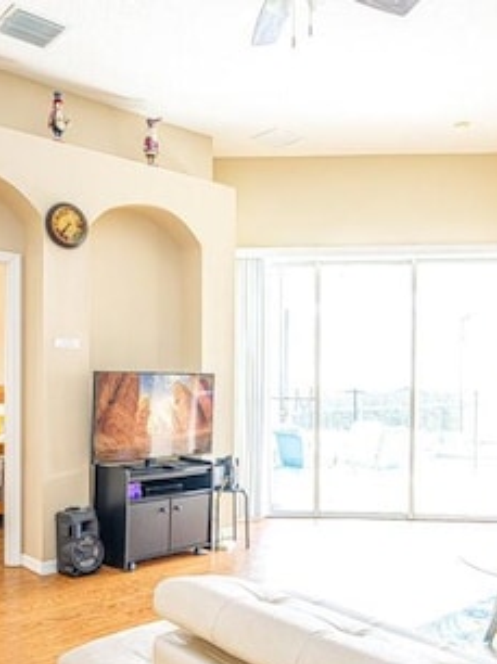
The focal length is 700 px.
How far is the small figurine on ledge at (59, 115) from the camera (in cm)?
470.3
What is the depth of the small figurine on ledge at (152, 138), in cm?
518.8
